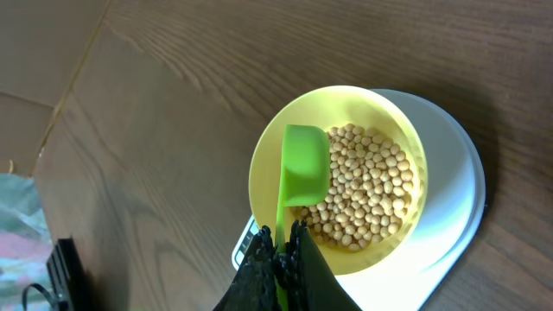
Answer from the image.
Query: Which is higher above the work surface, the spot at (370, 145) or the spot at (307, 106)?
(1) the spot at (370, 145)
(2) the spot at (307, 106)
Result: (2) the spot at (307, 106)
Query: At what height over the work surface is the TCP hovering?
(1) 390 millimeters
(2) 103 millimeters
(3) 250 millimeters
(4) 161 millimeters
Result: (4) 161 millimeters
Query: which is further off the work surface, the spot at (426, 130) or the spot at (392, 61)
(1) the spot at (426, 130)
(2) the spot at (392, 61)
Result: (1) the spot at (426, 130)
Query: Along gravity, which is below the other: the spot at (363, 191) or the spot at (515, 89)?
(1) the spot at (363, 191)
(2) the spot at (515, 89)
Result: (2) the spot at (515, 89)
